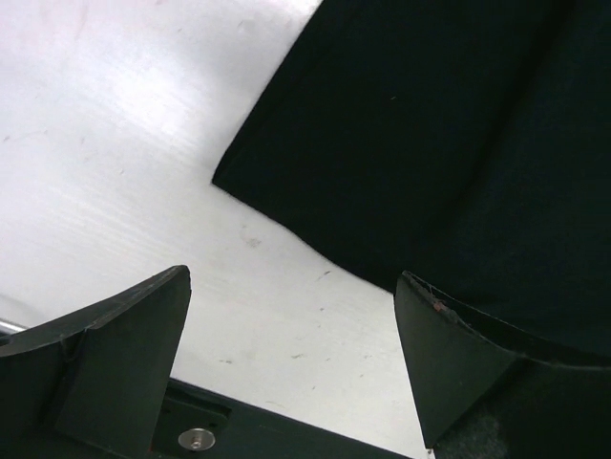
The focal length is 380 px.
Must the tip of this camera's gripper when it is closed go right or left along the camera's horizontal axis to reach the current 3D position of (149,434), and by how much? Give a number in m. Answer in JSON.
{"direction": "left", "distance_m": 0.042}

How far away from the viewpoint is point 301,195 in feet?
0.715

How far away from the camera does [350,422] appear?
1.073ft

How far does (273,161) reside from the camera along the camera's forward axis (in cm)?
20.7

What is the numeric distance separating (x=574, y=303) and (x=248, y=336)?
0.783ft

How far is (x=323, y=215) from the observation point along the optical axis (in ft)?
0.739

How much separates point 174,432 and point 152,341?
9.66 inches

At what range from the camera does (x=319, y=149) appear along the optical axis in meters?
0.206

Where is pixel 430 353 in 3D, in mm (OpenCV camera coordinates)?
(36, 34, 106)

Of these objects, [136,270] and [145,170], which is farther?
[136,270]

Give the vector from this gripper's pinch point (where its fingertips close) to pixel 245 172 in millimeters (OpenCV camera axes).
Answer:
(-27, -51, 60)

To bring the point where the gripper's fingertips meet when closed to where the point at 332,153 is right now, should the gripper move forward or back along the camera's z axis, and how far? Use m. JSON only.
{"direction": "forward", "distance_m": 0.058}

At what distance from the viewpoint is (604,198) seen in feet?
0.759

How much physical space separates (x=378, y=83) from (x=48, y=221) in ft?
0.661

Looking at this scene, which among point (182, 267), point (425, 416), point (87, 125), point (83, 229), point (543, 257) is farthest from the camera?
point (543, 257)

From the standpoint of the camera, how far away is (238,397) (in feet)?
0.988

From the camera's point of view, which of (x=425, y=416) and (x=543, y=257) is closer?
(x=425, y=416)

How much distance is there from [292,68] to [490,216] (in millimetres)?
148

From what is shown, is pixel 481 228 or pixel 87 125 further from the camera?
pixel 481 228

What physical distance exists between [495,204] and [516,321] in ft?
0.342

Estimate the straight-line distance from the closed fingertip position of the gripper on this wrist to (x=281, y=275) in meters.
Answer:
0.098

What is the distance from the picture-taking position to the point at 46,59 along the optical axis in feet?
0.580

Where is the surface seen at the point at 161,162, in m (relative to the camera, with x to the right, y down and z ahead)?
(-0.077, -0.039, 0.205)

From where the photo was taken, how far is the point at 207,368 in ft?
0.930

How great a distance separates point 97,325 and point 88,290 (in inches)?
7.19

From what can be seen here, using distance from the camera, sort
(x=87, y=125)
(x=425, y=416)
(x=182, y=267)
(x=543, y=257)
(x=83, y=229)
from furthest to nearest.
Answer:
(x=543, y=257) → (x=83, y=229) → (x=87, y=125) → (x=182, y=267) → (x=425, y=416)

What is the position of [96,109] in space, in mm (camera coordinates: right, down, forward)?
(-105, -63, 189)
